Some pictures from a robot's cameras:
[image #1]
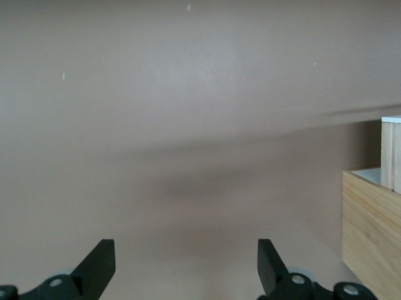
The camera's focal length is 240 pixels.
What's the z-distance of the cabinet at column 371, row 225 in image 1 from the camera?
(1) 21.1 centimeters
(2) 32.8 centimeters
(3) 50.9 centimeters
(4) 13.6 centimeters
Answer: 3
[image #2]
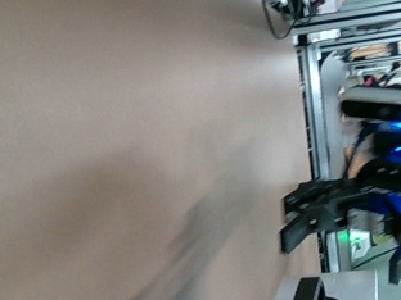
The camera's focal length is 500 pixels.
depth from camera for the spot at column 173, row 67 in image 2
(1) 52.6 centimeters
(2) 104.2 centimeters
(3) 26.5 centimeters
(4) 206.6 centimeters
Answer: 1
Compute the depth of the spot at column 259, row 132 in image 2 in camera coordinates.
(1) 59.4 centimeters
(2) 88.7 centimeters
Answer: 2
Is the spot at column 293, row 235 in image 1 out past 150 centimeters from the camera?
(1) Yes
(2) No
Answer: 2
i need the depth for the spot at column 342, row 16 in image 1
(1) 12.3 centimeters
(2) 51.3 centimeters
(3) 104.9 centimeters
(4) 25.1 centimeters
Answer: 2
